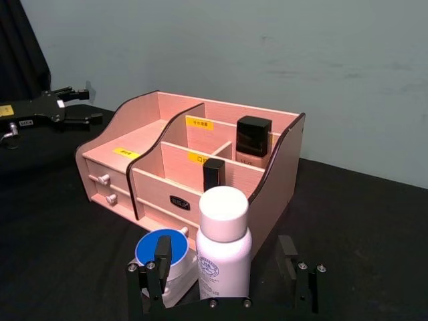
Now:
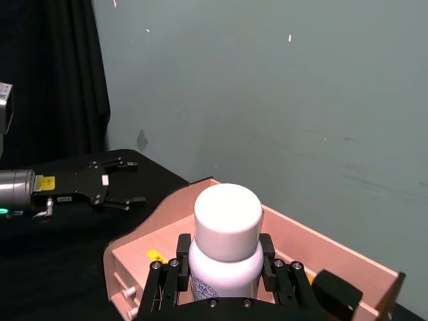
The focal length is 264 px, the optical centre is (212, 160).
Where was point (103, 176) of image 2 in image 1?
[58, 101]
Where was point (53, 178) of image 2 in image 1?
[9, 106]
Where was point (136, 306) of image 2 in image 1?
[114, 193]
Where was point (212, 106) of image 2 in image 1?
[150, 37]
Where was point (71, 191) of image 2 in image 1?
[30, 114]
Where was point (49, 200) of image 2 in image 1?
[12, 124]
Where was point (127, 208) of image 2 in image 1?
[87, 122]
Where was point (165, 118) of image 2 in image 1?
[107, 62]
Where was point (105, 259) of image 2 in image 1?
[78, 162]
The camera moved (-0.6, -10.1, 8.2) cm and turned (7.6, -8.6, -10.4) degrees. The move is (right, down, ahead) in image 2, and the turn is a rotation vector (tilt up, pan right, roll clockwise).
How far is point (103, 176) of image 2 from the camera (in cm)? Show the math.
In image 1: (58, 101)
Lens distortion: small
With the camera's turn undone = (58, 101) rotated by (-7.6, 8.6, 10.4) degrees = (119, 119)
Shift in y = 119 − 176 = -57 px
Pixels from centre = 119 − 160 = -41 px
Depth = (focal length × move down − pixels from centre × move ahead) ÷ shift = (264 × (-10.1) − (-41) × 8.2) ÷ (-57) = (-2666.4 − (-336.2)) ÷ (-57) = -2330.2 ÷ (-57) = 40.9 cm
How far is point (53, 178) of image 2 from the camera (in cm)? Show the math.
In image 1: (9, 106)
Lens distortion: small
With the camera's turn undone = (9, 106) rotated by (-7.6, 8.6, 10.4) degrees = (78, 117)
Shift in y = 117 − 178 = -61 px
Pixels from centre = 117 − 160 = -43 px
Depth = (focal length × move down − pixels from centre × move ahead) ÷ shift = (264 × (-10.1) − (-43) × 8.2) ÷ (-61) = (-2666.4 − (-352.6)) ÷ (-61) = -2313.8 ÷ (-61) = 37.9 cm
